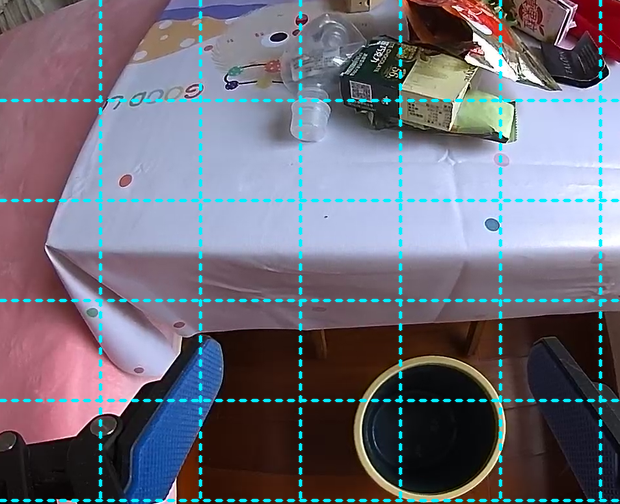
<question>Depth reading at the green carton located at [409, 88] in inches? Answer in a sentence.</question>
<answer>The estimated depth of the green carton located at [409, 88] from the camera is 9.9 inches.</answer>
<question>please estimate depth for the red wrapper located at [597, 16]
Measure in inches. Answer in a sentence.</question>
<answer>In this image, the depth of the red wrapper located at [597, 16] is roughly 12.0 inches.</answer>
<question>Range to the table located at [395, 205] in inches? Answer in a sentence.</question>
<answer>The camera is separated from the table located at [395, 205] by 10.4 inches.</answer>
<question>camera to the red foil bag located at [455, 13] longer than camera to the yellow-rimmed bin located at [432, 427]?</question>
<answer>No</answer>
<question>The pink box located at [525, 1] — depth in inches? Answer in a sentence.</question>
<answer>The distance between the camera and the pink box located at [525, 1] comes out to 12.3 inches.</answer>
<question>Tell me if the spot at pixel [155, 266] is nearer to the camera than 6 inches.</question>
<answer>No</answer>
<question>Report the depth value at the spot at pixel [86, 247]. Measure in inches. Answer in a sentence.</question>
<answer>The z-distance from the camera to the spot at pixel [86, 247] is 11.2 inches.</answer>
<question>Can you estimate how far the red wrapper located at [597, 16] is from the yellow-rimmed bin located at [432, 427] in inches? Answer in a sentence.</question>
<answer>Going straight from the yellow-rimmed bin located at [432, 427] to the red wrapper located at [597, 16] covers 31.6 inches.</answer>
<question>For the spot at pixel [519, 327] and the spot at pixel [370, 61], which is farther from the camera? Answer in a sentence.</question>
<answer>Out of the spot at pixel [519, 327] and the spot at pixel [370, 61], the one further from the camera is the spot at pixel [519, 327].</answer>
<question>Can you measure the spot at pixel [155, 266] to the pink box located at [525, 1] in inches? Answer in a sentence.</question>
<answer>The spot at pixel [155, 266] and the pink box located at [525, 1] sit about 17.2 inches from each other.</answer>
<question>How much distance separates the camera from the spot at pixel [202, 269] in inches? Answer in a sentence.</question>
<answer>The image puts the spot at pixel [202, 269] at a depth of 11.2 inches.</answer>
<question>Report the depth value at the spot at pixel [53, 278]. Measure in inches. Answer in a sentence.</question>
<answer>The estimated depth of the spot at pixel [53, 278] from the camera is 17.2 inches.</answer>
